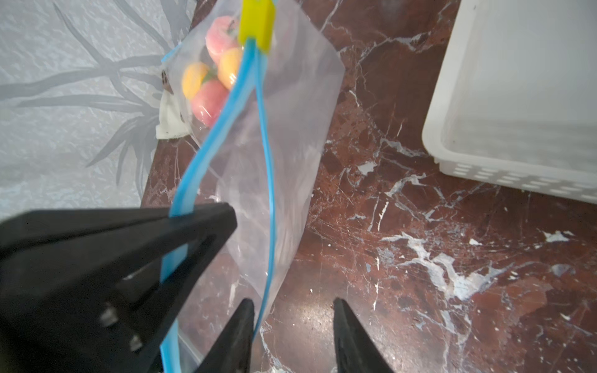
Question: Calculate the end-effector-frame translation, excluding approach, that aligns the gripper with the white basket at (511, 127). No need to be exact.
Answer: 8 inches to the right, 2 inches up

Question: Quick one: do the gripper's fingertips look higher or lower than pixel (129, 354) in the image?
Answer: higher

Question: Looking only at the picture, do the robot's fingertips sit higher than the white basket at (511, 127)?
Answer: no

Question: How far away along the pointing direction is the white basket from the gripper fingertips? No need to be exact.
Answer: ~5 inches

